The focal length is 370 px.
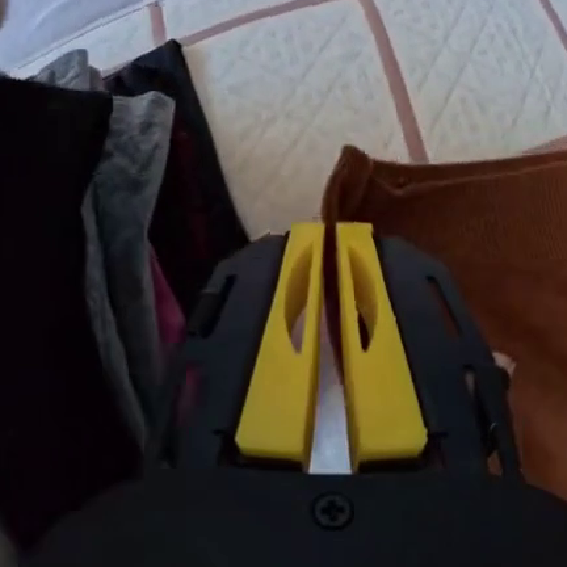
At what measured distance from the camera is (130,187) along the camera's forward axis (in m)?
0.177

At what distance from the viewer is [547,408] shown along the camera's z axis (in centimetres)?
22.5

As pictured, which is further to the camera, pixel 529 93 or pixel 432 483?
pixel 529 93

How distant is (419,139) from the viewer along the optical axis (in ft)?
0.809

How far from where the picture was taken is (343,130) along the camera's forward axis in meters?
0.256

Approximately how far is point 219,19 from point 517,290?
1.134ft

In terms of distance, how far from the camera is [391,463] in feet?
0.214

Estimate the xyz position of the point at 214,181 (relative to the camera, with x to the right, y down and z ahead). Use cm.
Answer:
(-5.2, -7.4, 26.3)

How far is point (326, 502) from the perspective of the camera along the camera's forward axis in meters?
0.054

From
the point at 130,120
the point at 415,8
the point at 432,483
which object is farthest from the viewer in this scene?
the point at 415,8

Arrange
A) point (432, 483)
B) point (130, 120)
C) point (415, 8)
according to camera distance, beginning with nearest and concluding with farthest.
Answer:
point (432, 483) → point (130, 120) → point (415, 8)

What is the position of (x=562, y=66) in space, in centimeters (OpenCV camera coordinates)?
(24.8, -18.6, 22.8)

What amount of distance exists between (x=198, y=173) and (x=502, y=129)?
238mm

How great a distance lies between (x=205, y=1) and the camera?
0.285 meters

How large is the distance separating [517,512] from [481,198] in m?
0.241

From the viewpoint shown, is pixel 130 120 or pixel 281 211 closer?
pixel 130 120

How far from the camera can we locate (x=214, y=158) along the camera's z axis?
0.877 ft

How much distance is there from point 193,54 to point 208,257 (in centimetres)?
18.9

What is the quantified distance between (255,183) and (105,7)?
29.3 cm

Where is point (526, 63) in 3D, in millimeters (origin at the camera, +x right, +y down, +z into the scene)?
(209, -184, 234)

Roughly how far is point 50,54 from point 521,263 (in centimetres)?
51.0

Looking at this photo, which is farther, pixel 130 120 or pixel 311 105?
pixel 311 105

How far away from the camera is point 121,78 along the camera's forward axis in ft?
0.879
